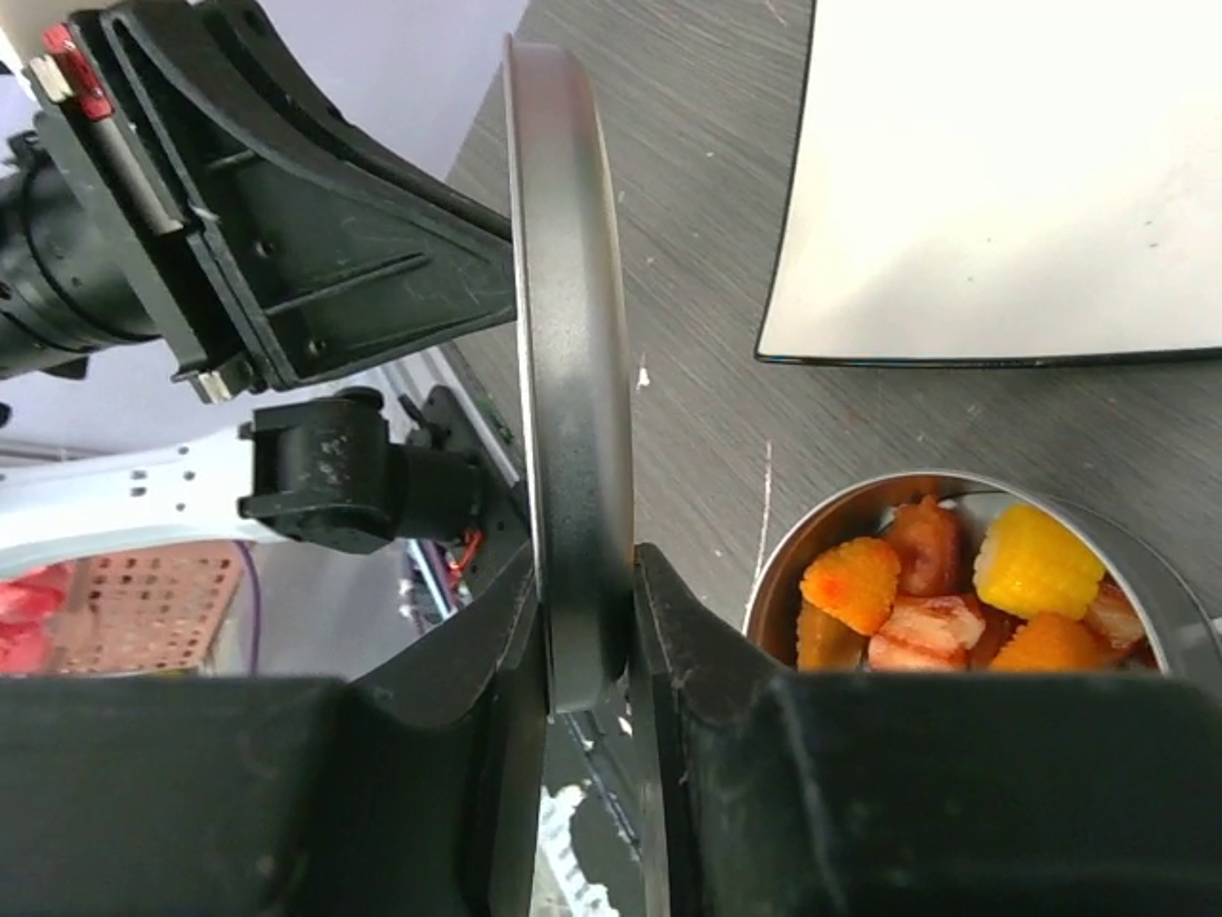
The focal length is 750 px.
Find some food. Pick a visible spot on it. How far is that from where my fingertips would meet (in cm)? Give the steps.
Where the fingertips would meet: at (589, 557), depth: about 14.9 cm
Food: at (1037, 568), depth: about 22.9 cm
Forward = object depth - fingertip depth = 22.9 - 14.9 = 8.0 cm
Right of the fingertips: about 13.7 cm
Down from the fingertips: about 1.3 cm
Total distance = sqrt(forward^2 + right^2 + down^2) = sqrt(8.0^2 + 13.7^2 + 1.3^2) = 15.9 cm
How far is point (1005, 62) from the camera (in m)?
0.286
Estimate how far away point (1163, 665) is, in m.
0.183
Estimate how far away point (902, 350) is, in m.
0.295
